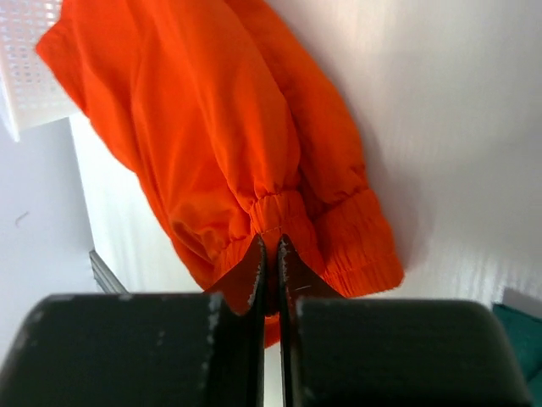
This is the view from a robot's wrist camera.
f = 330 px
viewer distance to the point at (277,131) (mm): 169
estimated depth of the point at (176,275) (mm): 428
the point at (189,209) → the point at (534,111) length (mm): 202
real distance the point at (176,275) to the point at (493,43) (mm): 403
lens-to-point at (189,209) distance (mm): 237
closer: the point at (353,107) or the point at (534,111): point at (534,111)
front-most of the point at (152,78), the point at (493,43): point at (493,43)
